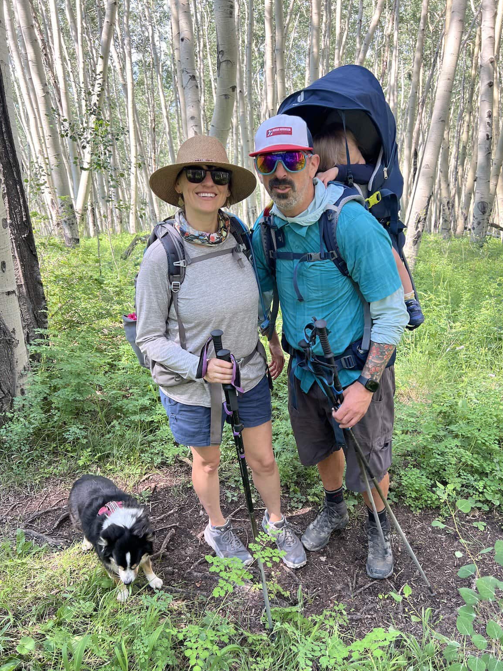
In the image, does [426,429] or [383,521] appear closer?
[383,521]

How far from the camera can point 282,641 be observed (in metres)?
2.10

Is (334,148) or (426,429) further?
(426,429)

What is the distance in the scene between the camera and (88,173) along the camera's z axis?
8.98 m

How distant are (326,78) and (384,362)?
1.74 meters

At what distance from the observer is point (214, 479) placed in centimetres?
259

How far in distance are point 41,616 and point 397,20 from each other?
70.6ft

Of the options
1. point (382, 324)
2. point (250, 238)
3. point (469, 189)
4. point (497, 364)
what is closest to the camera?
point (382, 324)

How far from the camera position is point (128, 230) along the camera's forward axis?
3137cm

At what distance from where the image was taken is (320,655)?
2036mm

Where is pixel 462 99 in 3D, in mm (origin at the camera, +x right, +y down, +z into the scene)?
(9326, -10445, 17996)

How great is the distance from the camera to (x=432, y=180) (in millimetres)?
6779

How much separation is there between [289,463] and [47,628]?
76.4 inches

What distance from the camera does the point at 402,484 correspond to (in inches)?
125

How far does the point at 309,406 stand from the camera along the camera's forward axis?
2.58 metres

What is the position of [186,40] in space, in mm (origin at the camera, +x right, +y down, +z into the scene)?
(-730, -3327, 4614)

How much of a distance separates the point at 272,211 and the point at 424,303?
4545 millimetres

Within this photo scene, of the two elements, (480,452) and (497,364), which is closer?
(480,452)

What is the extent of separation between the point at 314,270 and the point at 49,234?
8578 millimetres

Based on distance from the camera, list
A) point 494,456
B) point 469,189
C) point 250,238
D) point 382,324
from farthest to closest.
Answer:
point 469,189, point 494,456, point 250,238, point 382,324

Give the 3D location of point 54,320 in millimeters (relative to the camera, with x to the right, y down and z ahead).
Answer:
(-2320, -179, 4796)

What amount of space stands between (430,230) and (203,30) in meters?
17.6

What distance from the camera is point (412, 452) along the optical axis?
3.53 m
